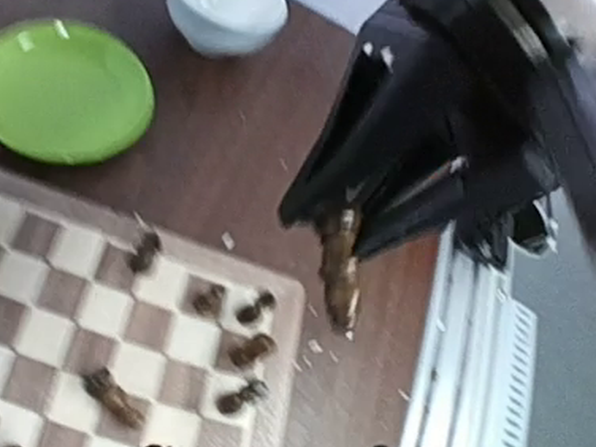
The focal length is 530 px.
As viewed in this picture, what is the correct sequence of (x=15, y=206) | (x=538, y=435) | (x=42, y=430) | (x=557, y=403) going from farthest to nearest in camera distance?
1. (x=557, y=403)
2. (x=538, y=435)
3. (x=15, y=206)
4. (x=42, y=430)

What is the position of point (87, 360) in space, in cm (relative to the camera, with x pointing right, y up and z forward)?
(-12.2, -8.2, 29.1)

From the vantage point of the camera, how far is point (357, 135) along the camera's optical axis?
6.07 inches

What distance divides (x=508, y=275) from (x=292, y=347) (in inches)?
11.05

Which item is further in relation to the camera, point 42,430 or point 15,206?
point 15,206

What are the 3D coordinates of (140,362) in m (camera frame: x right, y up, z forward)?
(-0.094, -0.084, 0.306)

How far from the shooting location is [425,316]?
0.46 meters

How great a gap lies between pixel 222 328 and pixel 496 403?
10.27 inches

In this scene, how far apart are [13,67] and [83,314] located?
0.23m

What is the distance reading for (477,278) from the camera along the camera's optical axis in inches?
19.93

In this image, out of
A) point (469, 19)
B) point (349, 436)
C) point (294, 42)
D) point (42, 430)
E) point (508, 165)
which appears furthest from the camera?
point (294, 42)

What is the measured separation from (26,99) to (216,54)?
0.638 feet

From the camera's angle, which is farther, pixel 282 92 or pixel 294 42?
pixel 294 42

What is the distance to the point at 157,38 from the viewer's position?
49.0cm

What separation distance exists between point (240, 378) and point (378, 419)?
4.79 inches

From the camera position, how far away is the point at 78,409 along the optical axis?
27.4cm

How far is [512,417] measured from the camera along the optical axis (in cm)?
43.4

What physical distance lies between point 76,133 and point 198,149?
10.4cm

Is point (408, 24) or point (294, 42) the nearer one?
point (408, 24)

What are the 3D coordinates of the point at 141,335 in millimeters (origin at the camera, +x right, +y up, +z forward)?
(-95, -69, 315)

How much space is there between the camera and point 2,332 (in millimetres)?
275

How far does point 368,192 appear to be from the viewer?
165mm

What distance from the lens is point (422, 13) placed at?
0.425 feet
